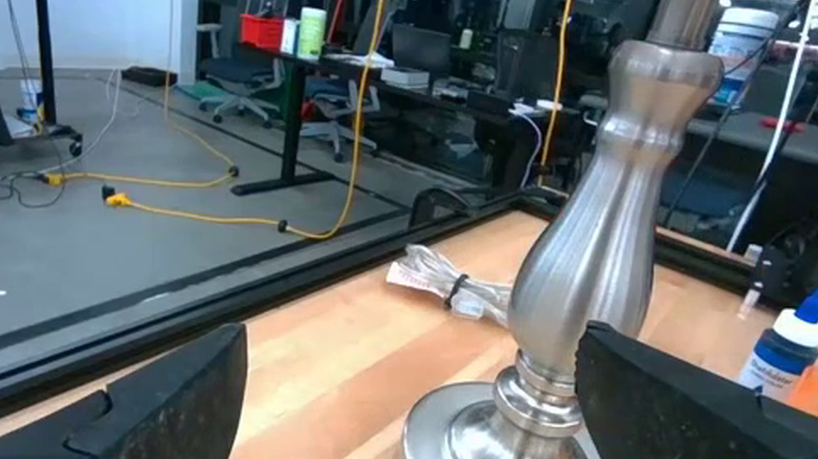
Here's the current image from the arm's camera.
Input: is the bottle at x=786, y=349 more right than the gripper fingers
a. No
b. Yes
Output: b
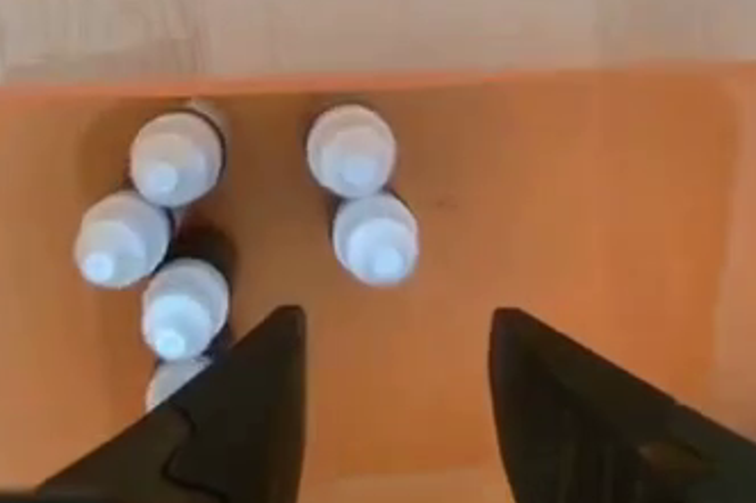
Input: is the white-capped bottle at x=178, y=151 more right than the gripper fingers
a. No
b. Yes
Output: a
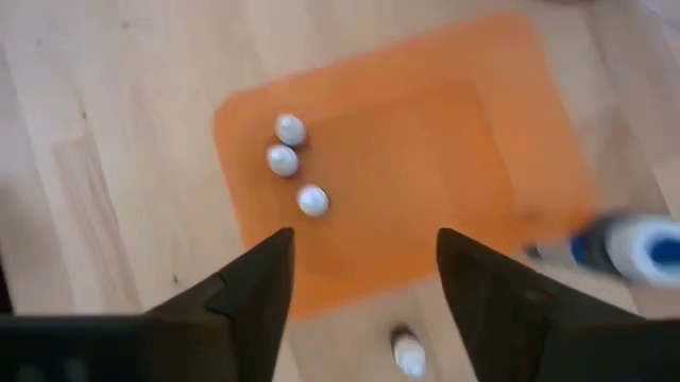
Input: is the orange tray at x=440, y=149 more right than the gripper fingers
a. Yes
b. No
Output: a
